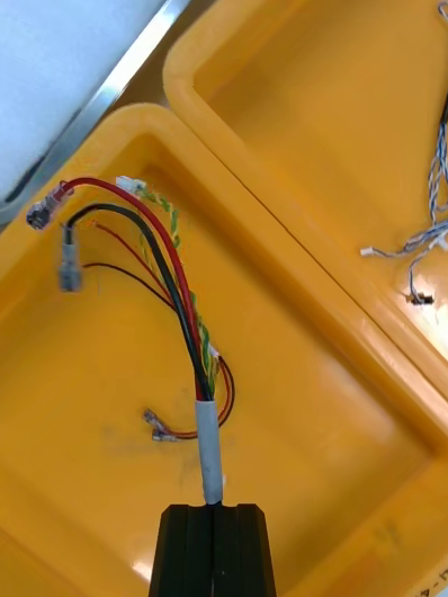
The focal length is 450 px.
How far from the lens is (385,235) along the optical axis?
312 millimetres

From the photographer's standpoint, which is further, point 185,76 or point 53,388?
point 53,388

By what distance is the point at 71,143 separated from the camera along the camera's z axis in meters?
0.265

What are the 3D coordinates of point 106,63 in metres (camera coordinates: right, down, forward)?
(-0.074, -0.148, 0.277)

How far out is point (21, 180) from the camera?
280mm

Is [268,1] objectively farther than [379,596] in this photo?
No

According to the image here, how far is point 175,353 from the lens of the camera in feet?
1.011

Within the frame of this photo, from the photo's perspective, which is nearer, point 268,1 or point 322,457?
point 268,1

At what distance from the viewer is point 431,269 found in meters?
0.318

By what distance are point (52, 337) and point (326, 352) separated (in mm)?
192

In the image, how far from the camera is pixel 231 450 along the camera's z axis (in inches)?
12.71

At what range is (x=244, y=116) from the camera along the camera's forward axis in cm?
29.2

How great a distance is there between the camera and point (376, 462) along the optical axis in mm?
337

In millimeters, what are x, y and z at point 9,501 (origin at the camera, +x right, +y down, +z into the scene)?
(-153, 146, 311)

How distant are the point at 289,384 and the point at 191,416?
0.242 feet

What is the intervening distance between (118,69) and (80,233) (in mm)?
103

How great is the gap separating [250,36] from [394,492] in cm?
33.3

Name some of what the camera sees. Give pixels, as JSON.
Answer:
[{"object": "floppy cables", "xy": [173, 281]}]
